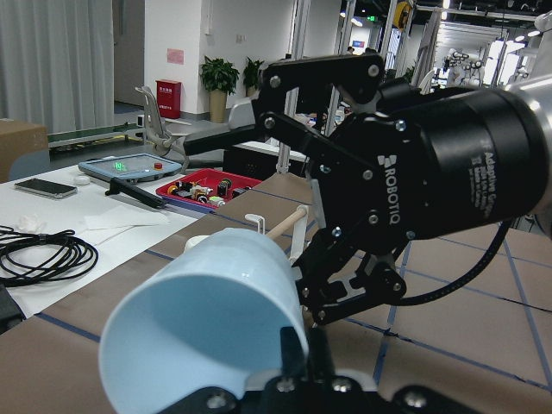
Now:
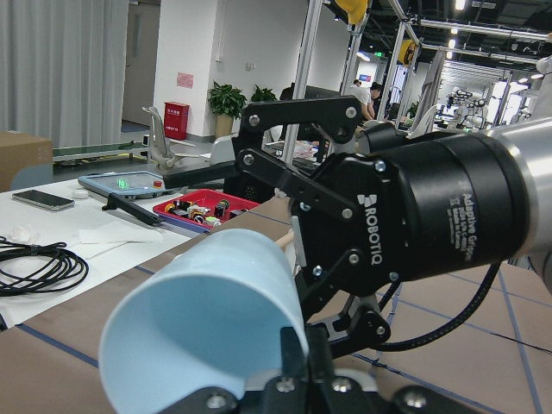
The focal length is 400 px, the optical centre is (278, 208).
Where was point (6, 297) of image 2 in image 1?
[20, 287]
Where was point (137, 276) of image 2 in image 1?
[148, 260]
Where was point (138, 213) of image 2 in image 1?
[141, 196]
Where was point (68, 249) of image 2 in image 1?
[76, 236]
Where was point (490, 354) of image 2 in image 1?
[497, 317]
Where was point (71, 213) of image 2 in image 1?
[75, 200]
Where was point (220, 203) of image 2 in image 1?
[222, 182]
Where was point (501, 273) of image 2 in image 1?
[505, 237]
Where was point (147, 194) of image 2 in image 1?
[148, 177]
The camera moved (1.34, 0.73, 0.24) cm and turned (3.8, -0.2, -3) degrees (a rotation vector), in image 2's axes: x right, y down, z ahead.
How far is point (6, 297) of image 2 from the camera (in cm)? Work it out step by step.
In image 1: (20, 287)
Lens distortion: small
Without the rotation = (20, 287) rotated by (-3.8, 0.2, 3) degrees = (14, 301)
Disparity in x = 14 - 6 = 8 px, too small to triangulate
Estimated depth ≈ 73.7 cm
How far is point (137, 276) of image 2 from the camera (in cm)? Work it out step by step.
In image 1: (148, 260)
Lens distortion: small
Without the rotation = (148, 260) rotated by (-3.8, 0.2, 3) degrees = (145, 280)
Disparity in x = 145 - 137 = 8 px, too small to triangulate
Estimated depth ≈ 74.3 cm
